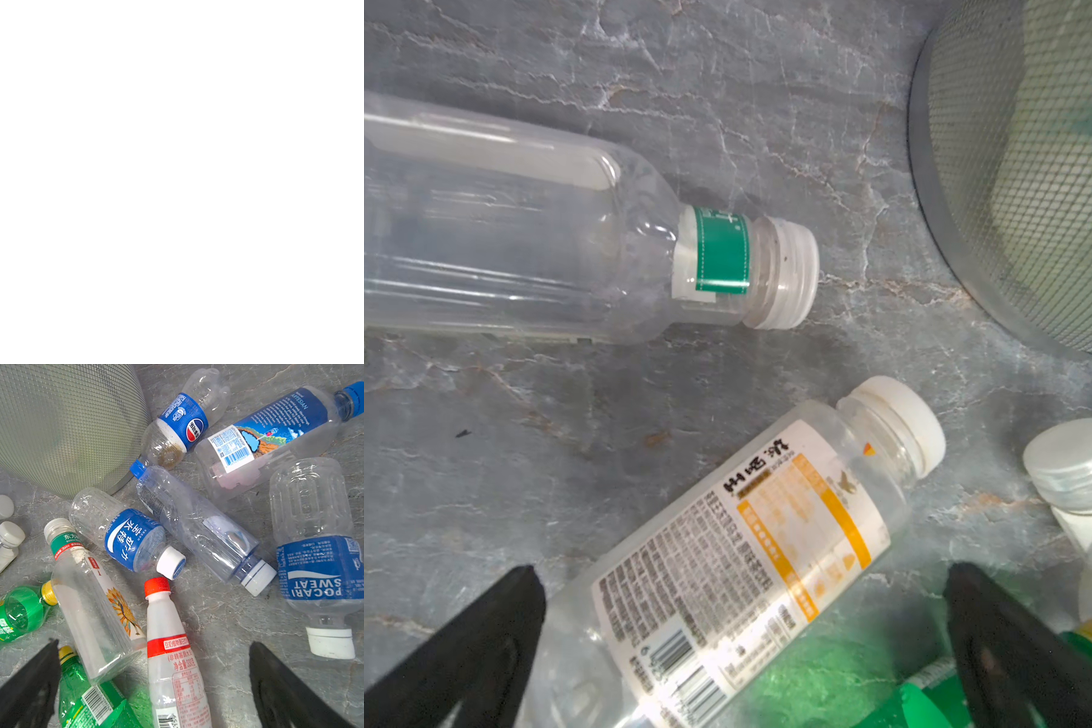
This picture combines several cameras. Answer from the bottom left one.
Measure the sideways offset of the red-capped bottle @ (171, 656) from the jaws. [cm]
1.9cm to the right.
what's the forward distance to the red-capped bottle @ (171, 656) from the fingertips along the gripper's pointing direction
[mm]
77mm.
